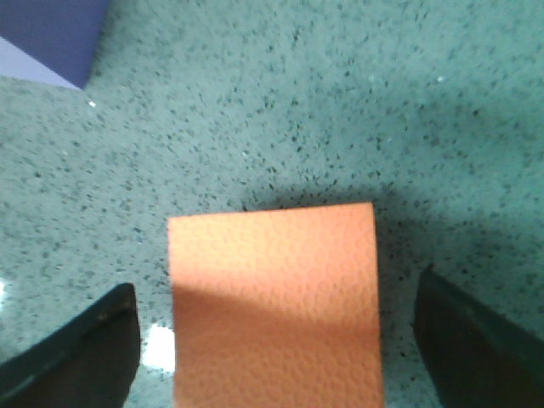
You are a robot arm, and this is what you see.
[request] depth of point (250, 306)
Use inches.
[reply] About 4.5 inches
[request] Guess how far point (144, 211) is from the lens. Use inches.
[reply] About 7.6 inches
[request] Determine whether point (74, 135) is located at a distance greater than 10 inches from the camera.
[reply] No
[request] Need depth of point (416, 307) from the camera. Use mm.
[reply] About 115 millimetres
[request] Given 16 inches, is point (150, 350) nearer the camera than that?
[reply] Yes
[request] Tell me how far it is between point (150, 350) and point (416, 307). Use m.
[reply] About 0.119 metres
